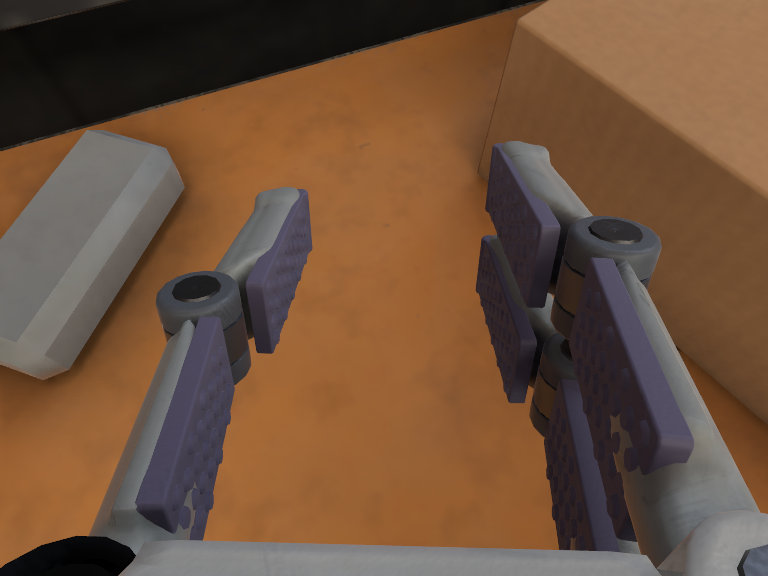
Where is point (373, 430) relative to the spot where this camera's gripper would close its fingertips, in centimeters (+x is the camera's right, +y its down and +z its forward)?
(-0.8, 8.1, 13.3)

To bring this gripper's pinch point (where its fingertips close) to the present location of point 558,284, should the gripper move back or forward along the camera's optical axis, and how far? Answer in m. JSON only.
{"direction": "back", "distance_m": 0.035}

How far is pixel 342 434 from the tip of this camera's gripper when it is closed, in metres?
0.158

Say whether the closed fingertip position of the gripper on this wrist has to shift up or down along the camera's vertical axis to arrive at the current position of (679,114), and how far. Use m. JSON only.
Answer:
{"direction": "up", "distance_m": 0.061}

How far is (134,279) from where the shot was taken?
0.301 meters

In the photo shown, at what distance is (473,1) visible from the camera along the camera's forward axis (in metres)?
0.554

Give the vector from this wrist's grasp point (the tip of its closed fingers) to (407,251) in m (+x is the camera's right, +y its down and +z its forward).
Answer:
(0.011, -0.013, 0.180)

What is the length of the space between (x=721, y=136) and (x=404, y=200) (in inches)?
6.70

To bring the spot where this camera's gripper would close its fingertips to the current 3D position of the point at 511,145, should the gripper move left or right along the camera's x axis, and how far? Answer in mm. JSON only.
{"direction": "right", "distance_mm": 28}

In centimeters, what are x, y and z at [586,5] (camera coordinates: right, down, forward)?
(9.4, -13.1, 24.3)

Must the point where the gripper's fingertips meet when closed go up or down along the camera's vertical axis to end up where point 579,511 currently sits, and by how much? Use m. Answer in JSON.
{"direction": "down", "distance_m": 0.042}

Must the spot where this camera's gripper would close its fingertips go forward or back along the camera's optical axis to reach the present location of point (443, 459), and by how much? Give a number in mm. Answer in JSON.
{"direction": "forward", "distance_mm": 127}

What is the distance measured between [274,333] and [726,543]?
0.281 feet

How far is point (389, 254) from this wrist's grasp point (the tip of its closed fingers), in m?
0.180

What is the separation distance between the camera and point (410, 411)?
0.268m

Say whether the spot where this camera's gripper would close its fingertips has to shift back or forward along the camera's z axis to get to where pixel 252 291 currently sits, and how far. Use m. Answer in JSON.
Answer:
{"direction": "back", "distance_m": 0.029}

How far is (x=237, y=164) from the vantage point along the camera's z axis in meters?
0.339

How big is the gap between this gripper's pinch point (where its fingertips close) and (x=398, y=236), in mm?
186

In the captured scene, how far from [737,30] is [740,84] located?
3.5 cm

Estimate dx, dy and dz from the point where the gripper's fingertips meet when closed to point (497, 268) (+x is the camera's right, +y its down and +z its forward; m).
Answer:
(0.025, 0.004, 0.001)
